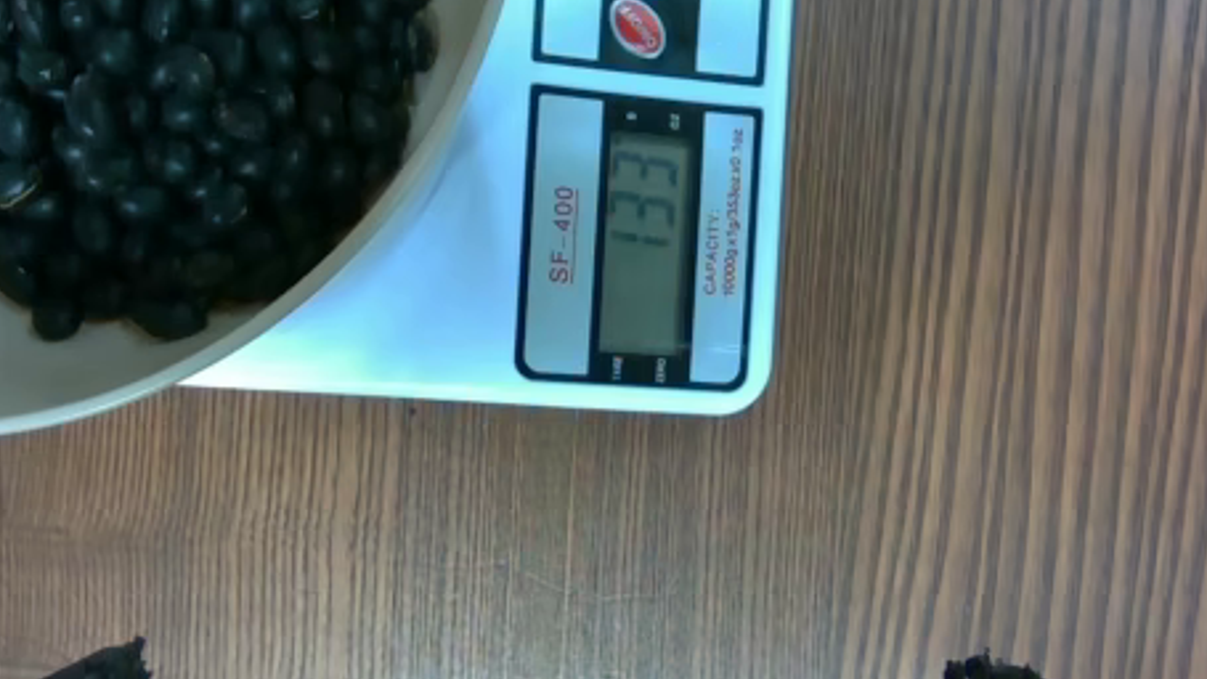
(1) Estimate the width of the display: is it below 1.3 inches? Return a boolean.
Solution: true
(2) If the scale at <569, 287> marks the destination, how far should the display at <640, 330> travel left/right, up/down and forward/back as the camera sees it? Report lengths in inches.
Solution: left by 0.7 inches / up by 0.4 inches / back by 0.1 inches
